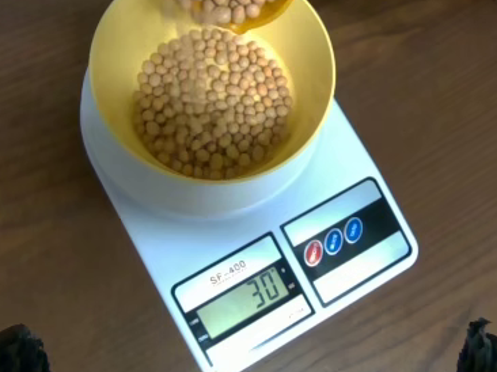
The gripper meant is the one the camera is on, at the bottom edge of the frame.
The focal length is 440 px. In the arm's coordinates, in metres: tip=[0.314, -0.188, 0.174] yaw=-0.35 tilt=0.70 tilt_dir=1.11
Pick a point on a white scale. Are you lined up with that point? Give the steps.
White scale: at (258, 270)
Spot straight below the gripper: (225, 329)
Gap right in the image ≈ 0.019 m
Gap up in the image ≈ 0.032 m
Image right, in the arm's axes = (cos(yaw), sin(yaw)) = (cos(-0.35), sin(-0.35)) = (0.939, -0.343)
Image up, in the arm's axes = (-sin(yaw), cos(yaw)) = (0.343, 0.939)
Move = gap right × image right + gap up × image up = 0.019 × (0.939, -0.343) + 0.032 × (0.343, 0.939) = (0.029, 0.024) m
New position = tip + move = (0.314, -0.188) + (0.029, 0.024) = (0.343, -0.164) m
Length of the move = √(0.029² + 0.024²) = 0.038 m
Lined up (within 0.02 m)? 0.038 ≥ 0.02, so no
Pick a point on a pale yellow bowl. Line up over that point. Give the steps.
Pale yellow bowl: at (144, 19)
Spot straight below the gripper: (225, 329)
Gap right in the image ≈ -0.048 m
Gap up in the image ≈ 0.158 m
Image right, in the arm's axes = (cos(yaw), sin(yaw)) = (cos(-0.35), sin(-0.35)) = (0.939, -0.343)
Image up, in the arm's axes = (-sin(yaw), cos(yaw)) = (0.343, 0.939)
Move = gap right × image right + gap up × image up = -0.048 × (0.939, -0.343) + 0.158 × (0.343, 0.939) = (0.009, 0.165) m
New position = tip + move = (0.314, -0.188) + (0.009, 0.165) = (0.323, -0.023) m
Length of the move = √(0.009² + 0.165²) = 0.165 m
Lined up before the move (within 0.02 m)? 0.165 ≥ 0.02, so no
